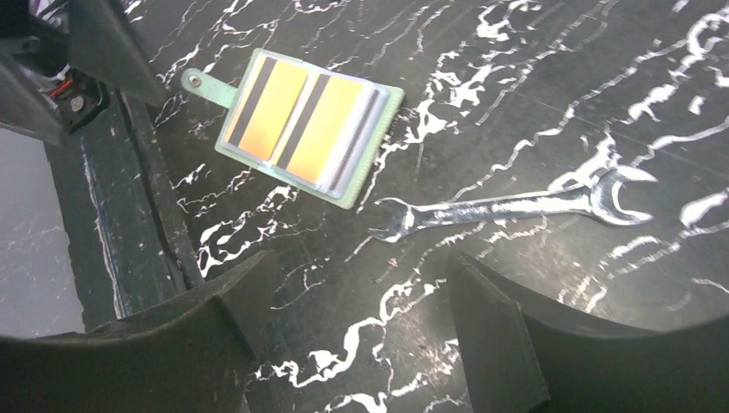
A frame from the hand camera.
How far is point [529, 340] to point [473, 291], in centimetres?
Around 4.0cm
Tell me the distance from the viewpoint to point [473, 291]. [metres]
Around 0.119m
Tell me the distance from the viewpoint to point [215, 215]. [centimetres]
Around 34.5cm
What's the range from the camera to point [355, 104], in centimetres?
Around 28.6cm
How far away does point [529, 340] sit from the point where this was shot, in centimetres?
Around 7.9cm
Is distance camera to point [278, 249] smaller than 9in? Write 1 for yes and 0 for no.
0
